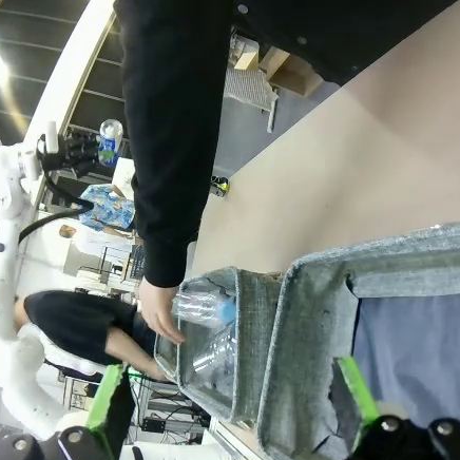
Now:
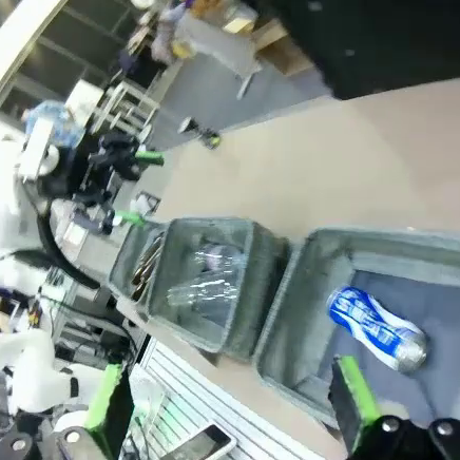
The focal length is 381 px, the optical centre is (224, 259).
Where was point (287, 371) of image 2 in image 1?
[300, 436]
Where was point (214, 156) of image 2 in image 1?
[226, 203]
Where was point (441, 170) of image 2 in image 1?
[428, 143]
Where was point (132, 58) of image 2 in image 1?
hidden
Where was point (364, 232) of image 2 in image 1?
[339, 255]
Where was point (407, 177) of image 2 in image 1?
[395, 166]
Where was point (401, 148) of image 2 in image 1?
[381, 133]
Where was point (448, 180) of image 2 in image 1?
[439, 153]
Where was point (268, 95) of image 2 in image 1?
[294, 120]
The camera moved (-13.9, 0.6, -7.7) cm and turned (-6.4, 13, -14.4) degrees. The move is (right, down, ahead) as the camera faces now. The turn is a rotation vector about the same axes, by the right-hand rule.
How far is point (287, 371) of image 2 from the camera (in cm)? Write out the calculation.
Match in image 1: (300, 436)
Lens distortion: too large to triangulate
Depth ≈ 50.5 cm
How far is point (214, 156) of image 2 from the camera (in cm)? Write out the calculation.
Match in image 1: (226, 203)
Lens distortion: small
Corrected for the turn = (226, 203) rotated by (6.4, -13, 14.4) degrees = (158, 148)
Parallax in x = 158 - 214 = -56 px
Pixels from centre = 158 - 224 = -66 px
Depth = (focal length × move right - pixels from centre × move ahead) / parallax = (381 × (-13.9) - (-66) × (-7.7)) / (-56) = (-5295.9 - 508.2) / (-56) = -5804.1 / (-56) = 103.6 cm
